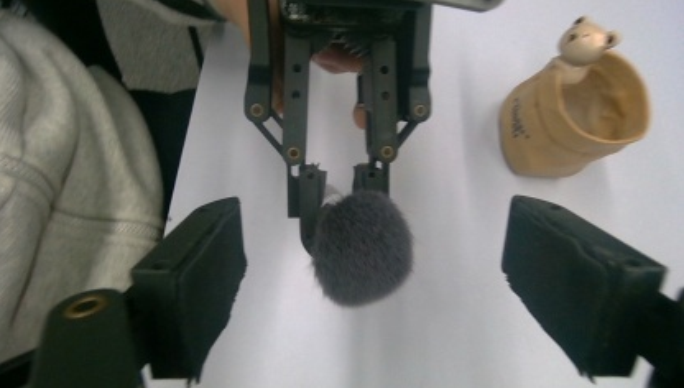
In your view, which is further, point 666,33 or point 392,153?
point 666,33

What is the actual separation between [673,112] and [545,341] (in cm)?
26.2

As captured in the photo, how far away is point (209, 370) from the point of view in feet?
0.769

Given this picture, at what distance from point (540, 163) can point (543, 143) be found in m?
0.022

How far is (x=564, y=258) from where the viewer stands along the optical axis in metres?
0.076

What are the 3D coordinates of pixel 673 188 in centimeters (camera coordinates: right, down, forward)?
(29.3, -0.5, 31.5)

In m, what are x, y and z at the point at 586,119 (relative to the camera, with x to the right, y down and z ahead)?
(0.196, -0.060, 0.286)

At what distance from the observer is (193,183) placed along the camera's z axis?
0.271 metres

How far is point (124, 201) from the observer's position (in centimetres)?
28.9

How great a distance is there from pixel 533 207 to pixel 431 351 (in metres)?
0.197

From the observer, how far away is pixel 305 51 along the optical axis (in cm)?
13.9

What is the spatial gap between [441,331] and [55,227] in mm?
297

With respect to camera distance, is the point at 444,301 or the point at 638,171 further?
the point at 638,171

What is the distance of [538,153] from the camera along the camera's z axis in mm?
268

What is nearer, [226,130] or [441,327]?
[441,327]

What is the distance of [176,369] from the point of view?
2.64 inches

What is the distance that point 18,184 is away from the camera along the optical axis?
212mm
